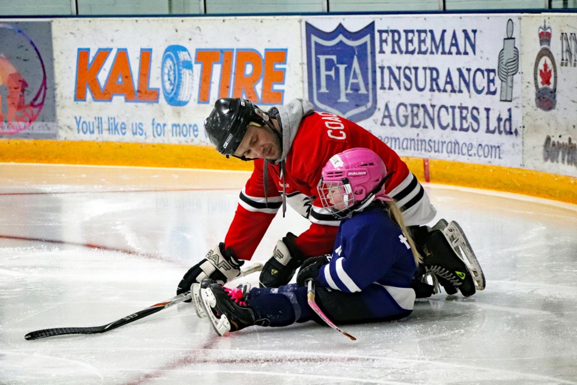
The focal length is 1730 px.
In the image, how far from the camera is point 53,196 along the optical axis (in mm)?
12781

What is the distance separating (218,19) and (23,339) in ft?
27.7

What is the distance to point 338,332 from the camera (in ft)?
21.5

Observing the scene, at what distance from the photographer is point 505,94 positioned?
474 inches

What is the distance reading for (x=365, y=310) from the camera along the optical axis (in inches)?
258

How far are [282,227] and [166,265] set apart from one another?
187cm

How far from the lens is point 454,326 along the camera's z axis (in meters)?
6.65

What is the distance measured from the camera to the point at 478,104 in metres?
12.4

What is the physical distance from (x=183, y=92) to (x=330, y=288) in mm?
8853

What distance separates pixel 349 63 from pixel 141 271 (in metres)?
5.40

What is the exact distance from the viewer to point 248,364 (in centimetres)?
590

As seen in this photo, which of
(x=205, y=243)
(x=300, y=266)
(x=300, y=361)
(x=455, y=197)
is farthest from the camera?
(x=455, y=197)

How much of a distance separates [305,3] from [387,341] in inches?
335

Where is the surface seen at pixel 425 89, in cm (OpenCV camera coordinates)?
(103, -77, 1294)

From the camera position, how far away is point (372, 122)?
13.7m

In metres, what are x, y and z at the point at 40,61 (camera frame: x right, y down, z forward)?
(-2.29, -1.21, 16.00)

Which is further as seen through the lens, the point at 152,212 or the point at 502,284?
the point at 152,212

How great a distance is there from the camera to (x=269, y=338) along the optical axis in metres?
6.44

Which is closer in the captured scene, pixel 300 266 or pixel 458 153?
pixel 300 266

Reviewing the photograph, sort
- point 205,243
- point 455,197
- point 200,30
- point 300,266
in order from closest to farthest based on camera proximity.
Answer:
point 300,266, point 205,243, point 455,197, point 200,30

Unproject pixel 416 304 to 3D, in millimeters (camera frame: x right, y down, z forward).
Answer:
(538, 469, 7293)

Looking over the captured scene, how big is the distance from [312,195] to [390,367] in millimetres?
1406

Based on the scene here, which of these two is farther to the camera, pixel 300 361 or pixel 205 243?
pixel 205 243
